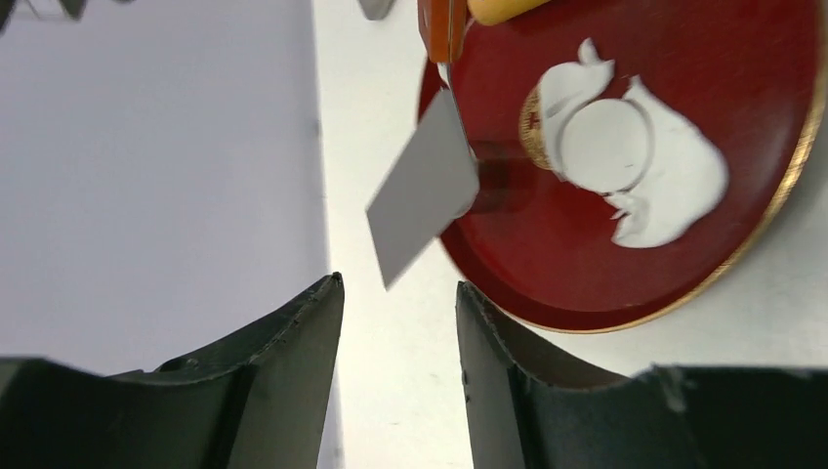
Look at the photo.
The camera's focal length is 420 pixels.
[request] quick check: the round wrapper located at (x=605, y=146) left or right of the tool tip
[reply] The answer is right.
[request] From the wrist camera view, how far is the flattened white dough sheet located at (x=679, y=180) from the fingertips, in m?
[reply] Roughly 0.190 m.
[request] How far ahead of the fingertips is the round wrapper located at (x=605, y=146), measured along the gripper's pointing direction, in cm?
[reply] Approximately 14.3 cm.
